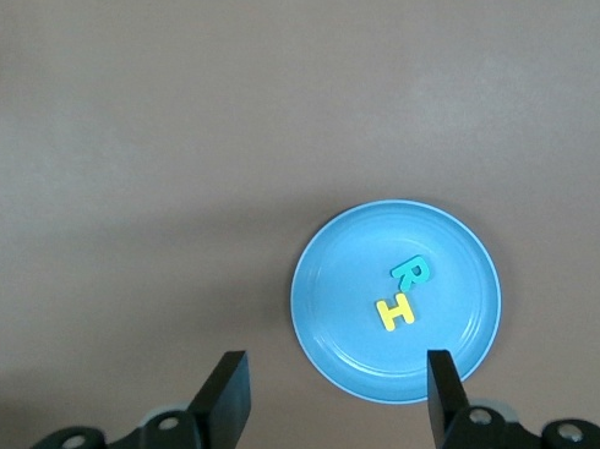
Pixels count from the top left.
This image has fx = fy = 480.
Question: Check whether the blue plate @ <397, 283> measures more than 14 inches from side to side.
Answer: no

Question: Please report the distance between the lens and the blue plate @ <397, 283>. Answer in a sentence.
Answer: The blue plate @ <397, 283> lies at roughly 18.2 inches from the camera.

